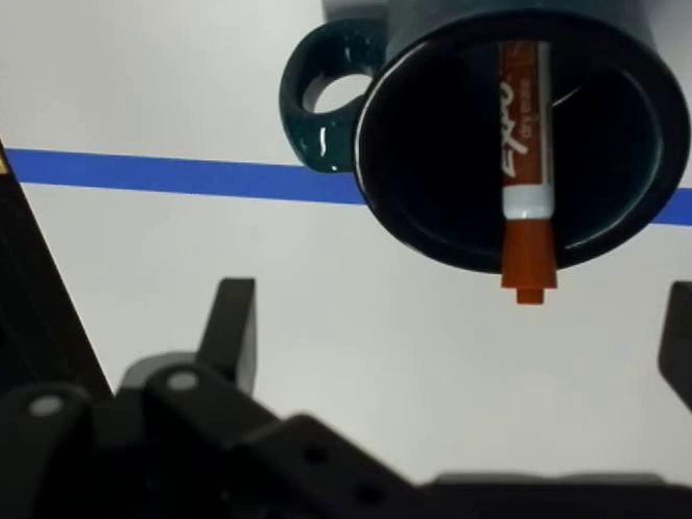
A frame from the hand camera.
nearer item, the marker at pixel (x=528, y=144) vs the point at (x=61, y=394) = point at (x=61, y=394)
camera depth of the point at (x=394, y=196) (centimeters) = 26.1
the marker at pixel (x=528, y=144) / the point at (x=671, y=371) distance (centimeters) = 11.3
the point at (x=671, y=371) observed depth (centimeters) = 15.9
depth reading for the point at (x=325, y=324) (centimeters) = 46.2
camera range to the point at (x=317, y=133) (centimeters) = 26.3
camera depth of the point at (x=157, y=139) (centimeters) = 37.1
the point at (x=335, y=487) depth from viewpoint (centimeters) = 8.7
